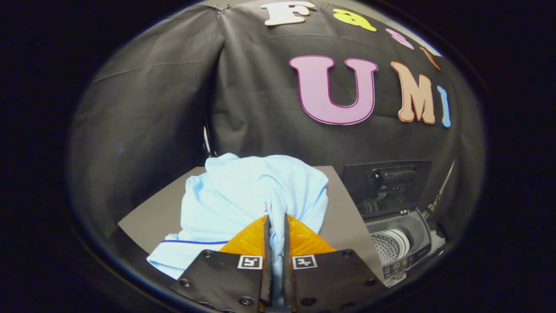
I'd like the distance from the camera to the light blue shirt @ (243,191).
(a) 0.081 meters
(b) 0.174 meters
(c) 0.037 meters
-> b
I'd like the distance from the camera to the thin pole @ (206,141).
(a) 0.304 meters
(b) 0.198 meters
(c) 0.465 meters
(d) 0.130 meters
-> c
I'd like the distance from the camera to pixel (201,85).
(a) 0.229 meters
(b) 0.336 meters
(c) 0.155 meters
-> b
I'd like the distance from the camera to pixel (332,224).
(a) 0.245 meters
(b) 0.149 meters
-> b
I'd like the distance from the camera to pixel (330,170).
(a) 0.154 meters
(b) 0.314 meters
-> b
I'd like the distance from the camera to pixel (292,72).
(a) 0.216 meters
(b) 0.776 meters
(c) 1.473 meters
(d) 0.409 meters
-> d
